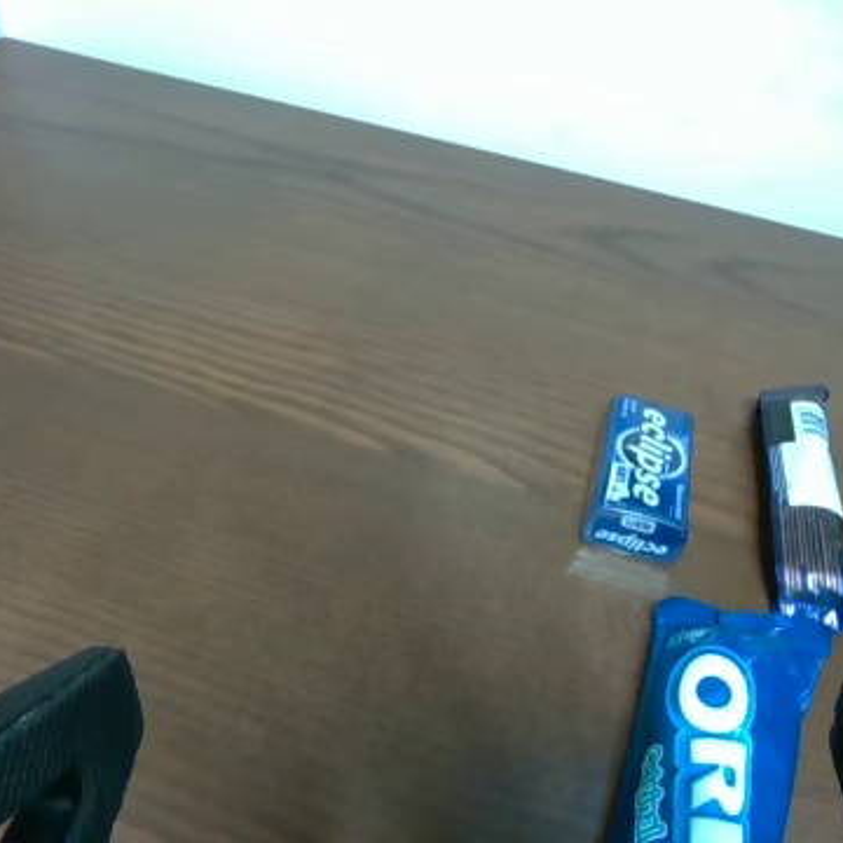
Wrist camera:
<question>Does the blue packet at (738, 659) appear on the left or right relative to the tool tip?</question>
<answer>Right</answer>
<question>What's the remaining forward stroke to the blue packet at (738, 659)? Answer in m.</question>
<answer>0.108 m</answer>
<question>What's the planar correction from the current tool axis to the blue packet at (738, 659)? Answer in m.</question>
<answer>Right by 0.080 m; down by 0.096 m</answer>
